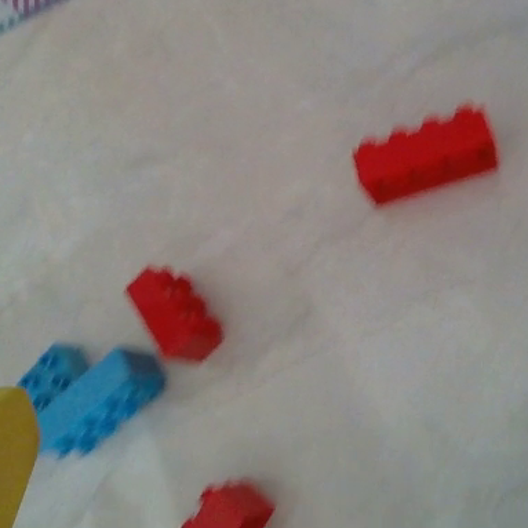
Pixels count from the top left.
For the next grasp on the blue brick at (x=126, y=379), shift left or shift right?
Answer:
Left.
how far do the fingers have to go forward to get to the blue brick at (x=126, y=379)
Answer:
Around 134 mm.
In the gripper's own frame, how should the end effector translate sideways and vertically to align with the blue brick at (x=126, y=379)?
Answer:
86 mm to the left and 121 mm down.
